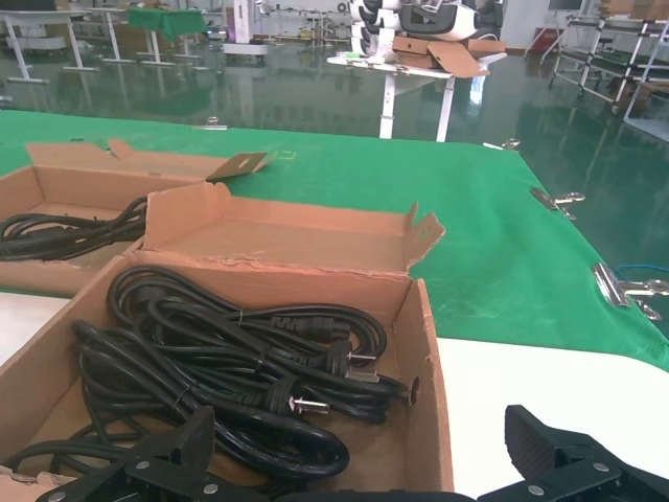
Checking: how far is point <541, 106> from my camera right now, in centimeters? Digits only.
398.3
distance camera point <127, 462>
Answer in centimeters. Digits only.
10.3
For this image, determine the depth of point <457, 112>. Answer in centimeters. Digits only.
368.6
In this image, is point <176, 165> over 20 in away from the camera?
yes
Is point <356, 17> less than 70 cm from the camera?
no
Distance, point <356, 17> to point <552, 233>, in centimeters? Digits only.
163.0
